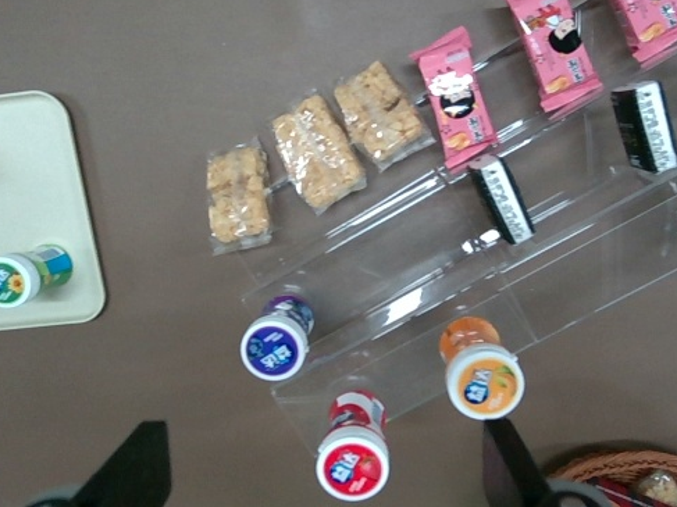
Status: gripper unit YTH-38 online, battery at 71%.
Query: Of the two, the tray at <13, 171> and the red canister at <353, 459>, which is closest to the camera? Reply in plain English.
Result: That's the red canister.
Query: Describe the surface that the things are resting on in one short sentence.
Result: They are on a plain, smooth grey-brown surface.
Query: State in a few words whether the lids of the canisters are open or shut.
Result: They are shut.
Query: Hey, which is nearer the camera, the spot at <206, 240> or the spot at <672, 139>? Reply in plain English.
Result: The spot at <672, 139> is in front.
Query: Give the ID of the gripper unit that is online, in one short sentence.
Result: The gripper unit that is online is YTH-38.
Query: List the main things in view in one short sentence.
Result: There are small canisters with white lids, pink snack packets, clear-wrapped crackers or bars, black-and-white packs, a clear rack, a pale tray and part of a woven basket.
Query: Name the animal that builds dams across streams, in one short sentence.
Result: The beaver builds dams across streams.
